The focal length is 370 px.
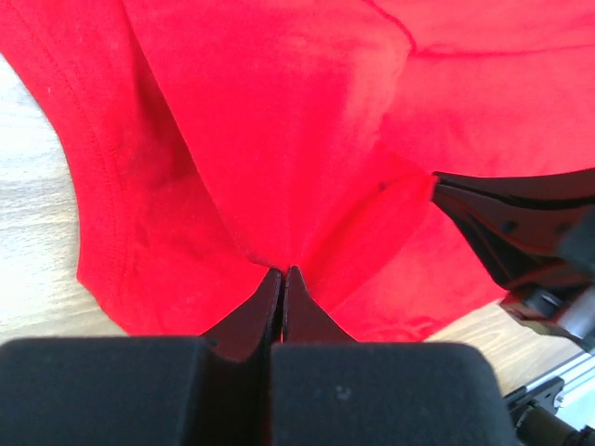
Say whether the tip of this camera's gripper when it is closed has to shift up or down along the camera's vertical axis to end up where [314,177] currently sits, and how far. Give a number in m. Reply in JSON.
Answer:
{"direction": "up", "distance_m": 0.051}

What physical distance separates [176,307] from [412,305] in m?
0.226

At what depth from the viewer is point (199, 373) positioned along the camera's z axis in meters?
0.039

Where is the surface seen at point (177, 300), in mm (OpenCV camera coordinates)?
(-80, 48, 237)

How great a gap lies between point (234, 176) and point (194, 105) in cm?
4.4

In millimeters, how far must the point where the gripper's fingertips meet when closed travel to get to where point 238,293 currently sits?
116

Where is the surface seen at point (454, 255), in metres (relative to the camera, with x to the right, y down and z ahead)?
(0.153, 0.028, 0.361)

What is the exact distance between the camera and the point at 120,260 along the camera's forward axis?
0.214 m

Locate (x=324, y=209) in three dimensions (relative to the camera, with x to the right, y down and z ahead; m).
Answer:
(0.016, -0.011, 0.230)

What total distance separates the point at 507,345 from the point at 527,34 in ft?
1.190

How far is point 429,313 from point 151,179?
294mm

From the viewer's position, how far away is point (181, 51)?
0.193 metres

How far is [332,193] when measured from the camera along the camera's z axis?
0.234 m

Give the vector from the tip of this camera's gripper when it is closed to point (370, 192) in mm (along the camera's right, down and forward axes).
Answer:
(52, -41, 87)

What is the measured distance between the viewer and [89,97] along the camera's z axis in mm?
186

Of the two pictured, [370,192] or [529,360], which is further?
[529,360]

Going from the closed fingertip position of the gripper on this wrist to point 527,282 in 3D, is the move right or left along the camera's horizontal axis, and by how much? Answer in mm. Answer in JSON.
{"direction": "right", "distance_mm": 118}

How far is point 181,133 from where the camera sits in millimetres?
200

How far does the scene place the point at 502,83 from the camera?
33.3 centimetres

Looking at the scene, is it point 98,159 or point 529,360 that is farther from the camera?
point 529,360

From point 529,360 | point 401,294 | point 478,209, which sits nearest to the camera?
point 478,209

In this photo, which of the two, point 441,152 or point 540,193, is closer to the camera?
point 540,193

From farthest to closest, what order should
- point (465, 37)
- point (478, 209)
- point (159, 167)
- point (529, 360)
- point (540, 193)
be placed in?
point (529, 360) > point (465, 37) > point (159, 167) > point (478, 209) > point (540, 193)

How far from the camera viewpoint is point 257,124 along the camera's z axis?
0.211 meters

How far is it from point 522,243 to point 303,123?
13.7cm

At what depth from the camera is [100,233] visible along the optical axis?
206mm

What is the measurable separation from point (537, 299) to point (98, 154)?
233 millimetres
